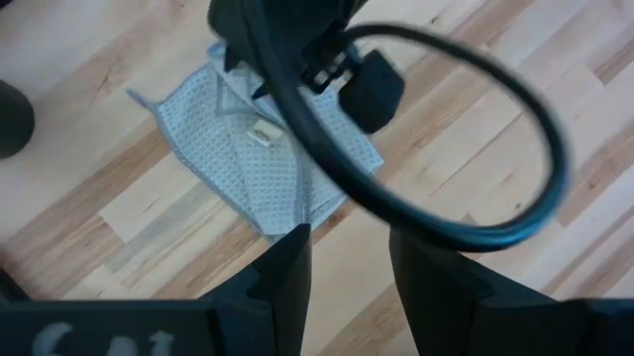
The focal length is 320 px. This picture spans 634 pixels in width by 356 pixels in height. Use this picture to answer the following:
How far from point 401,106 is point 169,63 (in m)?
0.256

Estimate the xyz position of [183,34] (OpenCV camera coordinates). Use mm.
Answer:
(-147, -159, 343)

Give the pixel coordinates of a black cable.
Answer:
(557, 163)

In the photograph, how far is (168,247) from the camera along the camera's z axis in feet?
1.099

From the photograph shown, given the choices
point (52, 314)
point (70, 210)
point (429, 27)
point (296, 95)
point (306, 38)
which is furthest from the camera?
point (429, 27)

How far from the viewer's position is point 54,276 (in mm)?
327

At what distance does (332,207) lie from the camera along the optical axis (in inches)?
13.37

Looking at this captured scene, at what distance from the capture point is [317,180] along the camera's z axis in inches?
13.38

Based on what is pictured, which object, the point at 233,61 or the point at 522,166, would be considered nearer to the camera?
the point at 233,61

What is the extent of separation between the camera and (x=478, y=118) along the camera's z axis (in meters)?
0.363

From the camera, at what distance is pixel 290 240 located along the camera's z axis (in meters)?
0.090

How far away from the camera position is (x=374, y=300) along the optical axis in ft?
1.138

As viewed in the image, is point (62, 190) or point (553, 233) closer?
point (62, 190)

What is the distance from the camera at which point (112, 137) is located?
33.5 centimetres

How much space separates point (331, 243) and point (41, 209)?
30.4 cm

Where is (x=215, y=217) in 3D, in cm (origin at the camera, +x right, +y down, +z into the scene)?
(-11.1, 3.8, 33.9)

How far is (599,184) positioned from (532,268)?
5.05 inches

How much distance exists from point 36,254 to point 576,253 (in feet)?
1.926
